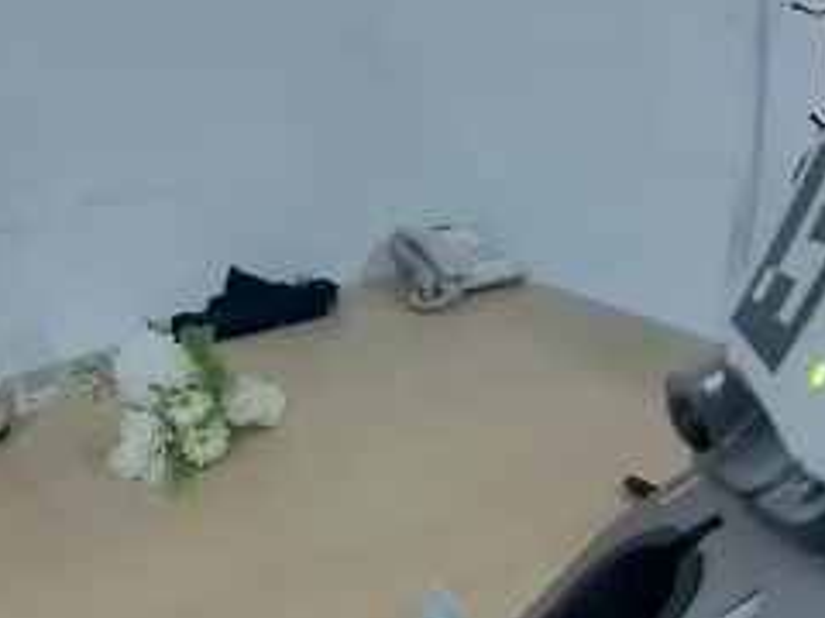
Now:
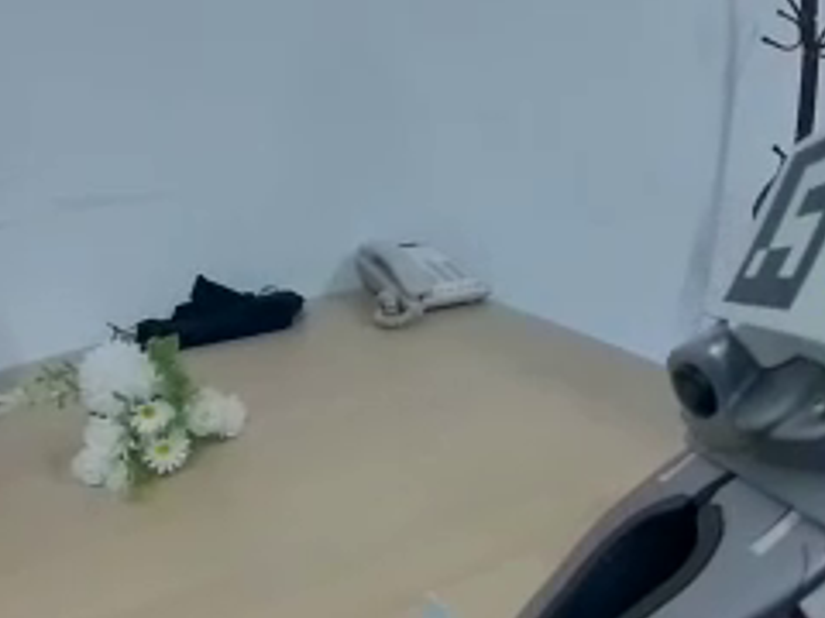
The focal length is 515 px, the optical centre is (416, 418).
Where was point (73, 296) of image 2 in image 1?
[104, 291]
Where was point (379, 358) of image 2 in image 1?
[417, 343]
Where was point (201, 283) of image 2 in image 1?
[234, 274]
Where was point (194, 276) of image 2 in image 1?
[227, 268]
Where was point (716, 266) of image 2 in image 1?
[755, 242]
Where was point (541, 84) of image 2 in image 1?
[569, 58]
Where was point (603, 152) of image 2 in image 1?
[635, 126]
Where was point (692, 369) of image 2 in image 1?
moved
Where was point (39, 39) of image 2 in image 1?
[58, 37]
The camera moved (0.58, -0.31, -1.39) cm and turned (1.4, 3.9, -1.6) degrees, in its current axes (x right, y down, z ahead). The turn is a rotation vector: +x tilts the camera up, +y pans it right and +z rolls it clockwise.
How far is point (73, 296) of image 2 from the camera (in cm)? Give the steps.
Match in image 1: (104, 291)
Lens distortion: too large to triangulate
Depth ≈ 68.7 cm
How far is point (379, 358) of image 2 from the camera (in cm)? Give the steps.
Match in image 1: (417, 343)
Lens distortion: small
Corrected for the turn = (417, 343) rotated by (-1.4, -3.9, 1.6) degrees = (384, 355)
Disparity in x = 384 − 379 = 5 px, too small to triangulate
Depth ≈ 64.4 cm
